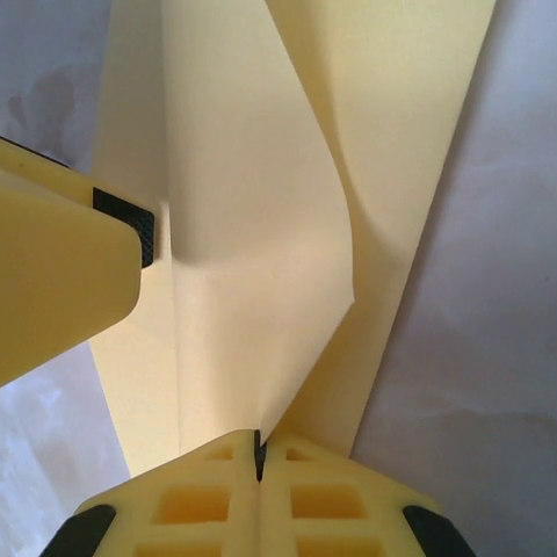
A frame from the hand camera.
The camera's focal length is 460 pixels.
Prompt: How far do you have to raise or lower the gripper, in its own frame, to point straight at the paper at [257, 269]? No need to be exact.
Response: The gripper should go 3 centimetres up.

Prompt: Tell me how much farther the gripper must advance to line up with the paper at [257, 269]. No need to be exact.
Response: Estimated 2 centimetres.

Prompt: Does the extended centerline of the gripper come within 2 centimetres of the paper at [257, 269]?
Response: No.

